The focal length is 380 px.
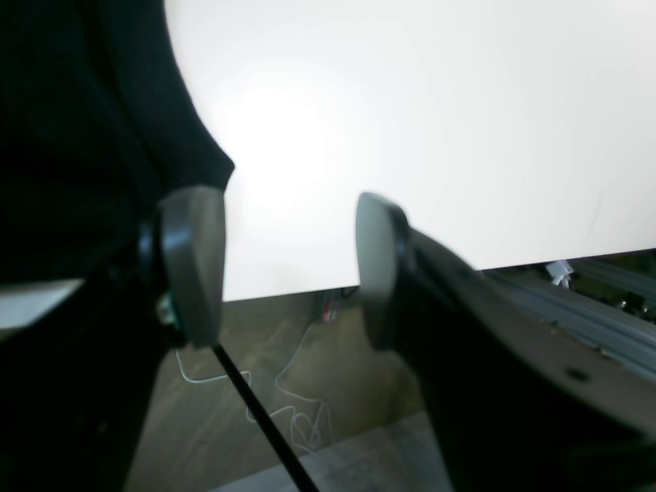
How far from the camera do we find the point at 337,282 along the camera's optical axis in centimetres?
23.2

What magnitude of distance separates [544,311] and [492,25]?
1.541ft

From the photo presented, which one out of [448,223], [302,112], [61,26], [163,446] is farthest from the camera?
[163,446]

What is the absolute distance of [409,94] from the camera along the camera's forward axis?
22.3 cm

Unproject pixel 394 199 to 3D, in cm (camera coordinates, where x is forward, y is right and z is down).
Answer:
(24.1, 4.1, -2.9)

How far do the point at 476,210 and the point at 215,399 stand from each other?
1063 mm

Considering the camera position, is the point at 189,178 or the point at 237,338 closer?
the point at 189,178

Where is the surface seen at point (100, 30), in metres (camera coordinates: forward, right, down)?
(0.127, -0.083, -0.078)

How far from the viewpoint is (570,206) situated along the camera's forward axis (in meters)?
0.391

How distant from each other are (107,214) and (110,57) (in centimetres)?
5.9

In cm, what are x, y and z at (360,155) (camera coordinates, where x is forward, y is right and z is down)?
(21.4, 1.7, -5.1)

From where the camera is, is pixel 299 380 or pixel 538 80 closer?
pixel 538 80

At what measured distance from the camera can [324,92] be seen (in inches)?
7.40

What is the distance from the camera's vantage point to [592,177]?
40.1cm

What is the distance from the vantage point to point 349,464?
139.5 centimetres

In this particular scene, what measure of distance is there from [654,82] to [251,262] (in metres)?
0.483

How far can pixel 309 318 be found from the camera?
1.210 metres

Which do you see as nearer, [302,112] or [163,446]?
[302,112]

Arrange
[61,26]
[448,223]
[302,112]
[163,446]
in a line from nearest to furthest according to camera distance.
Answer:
[61,26] < [302,112] < [448,223] < [163,446]

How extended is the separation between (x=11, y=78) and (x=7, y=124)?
0.050ft

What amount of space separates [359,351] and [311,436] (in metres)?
0.360

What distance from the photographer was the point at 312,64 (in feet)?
0.589

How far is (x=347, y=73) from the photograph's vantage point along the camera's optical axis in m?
0.193
